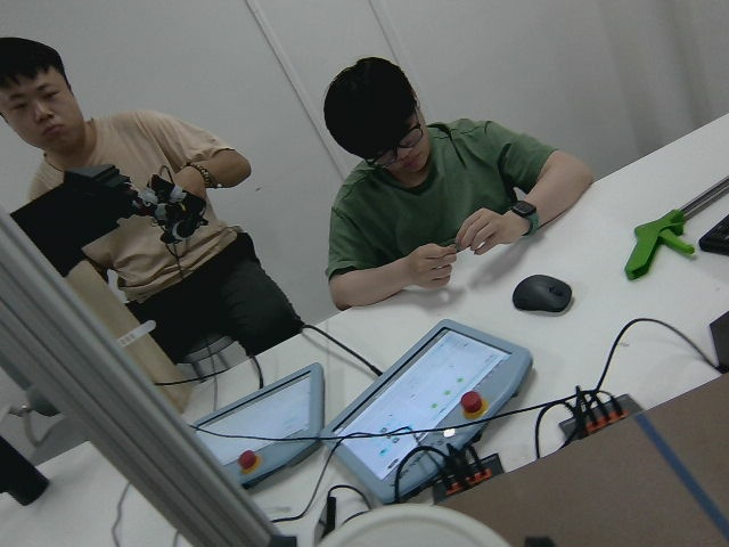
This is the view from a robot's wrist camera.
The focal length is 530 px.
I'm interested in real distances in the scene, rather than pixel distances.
Measured point to point, the point at (691, 484) and the point at (453, 299) are 622mm apart.
Checking the point at (691, 484) against the point at (362, 410), the one with less depth is the point at (691, 484).
Looking through the camera, the point at (665, 79) is about 1970mm away.
The straight-line distance between the point at (304, 22) and the point at (362, 410) is 1723mm.
When the point at (304, 22) and the point at (453, 299) are compared by camera distance, the farther is the point at (304, 22).
The camera is separated from the point at (34, 336) by 394mm.
